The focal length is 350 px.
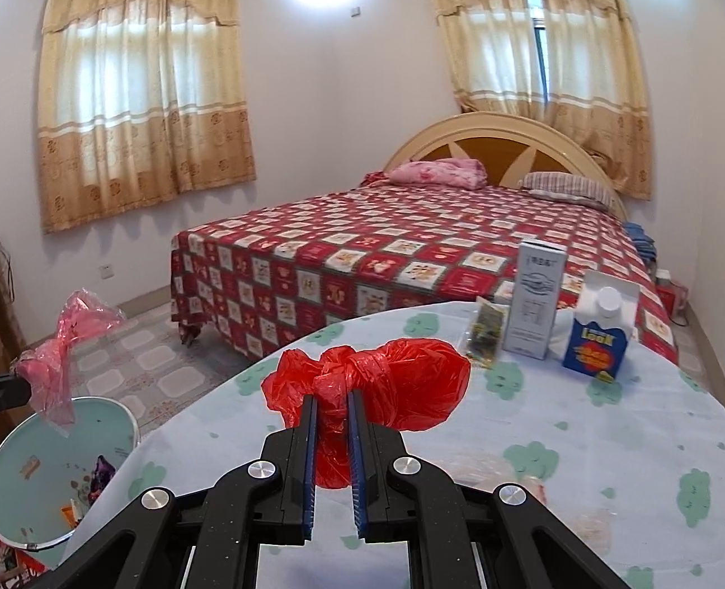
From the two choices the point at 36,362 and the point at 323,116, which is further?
the point at 323,116

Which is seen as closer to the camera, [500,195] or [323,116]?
[500,195]

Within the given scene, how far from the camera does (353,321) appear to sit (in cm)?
44.5

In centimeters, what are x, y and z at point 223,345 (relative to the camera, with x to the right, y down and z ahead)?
(-65.9, 23.9, 153.9)

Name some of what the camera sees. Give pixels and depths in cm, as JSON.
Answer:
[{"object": "knotted bright red plastic bag", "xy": [387, 386], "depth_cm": 12.9}, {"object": "white cap", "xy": [608, 300], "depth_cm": 29.0}, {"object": "red checked cover", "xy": [387, 262], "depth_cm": 71.6}, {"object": "small dark packet", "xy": [485, 329], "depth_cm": 40.1}, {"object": "tall white carton box", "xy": [538, 301], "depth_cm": 34.7}]

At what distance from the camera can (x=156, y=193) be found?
1.797m

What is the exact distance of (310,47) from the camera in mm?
2498

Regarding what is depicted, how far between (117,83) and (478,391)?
2.302m

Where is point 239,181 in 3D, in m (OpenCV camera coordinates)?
(-0.867, -0.826, 2.284)

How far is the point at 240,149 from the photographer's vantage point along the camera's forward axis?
222.3cm

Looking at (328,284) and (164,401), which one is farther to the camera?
(164,401)

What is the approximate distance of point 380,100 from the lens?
2.630m

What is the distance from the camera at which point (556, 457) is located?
9.09 inches

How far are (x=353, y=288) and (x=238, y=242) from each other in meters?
0.460

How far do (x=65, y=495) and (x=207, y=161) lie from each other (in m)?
2.219

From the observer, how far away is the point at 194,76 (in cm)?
177.0

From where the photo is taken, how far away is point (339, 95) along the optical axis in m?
2.817

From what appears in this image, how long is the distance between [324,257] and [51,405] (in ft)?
2.207
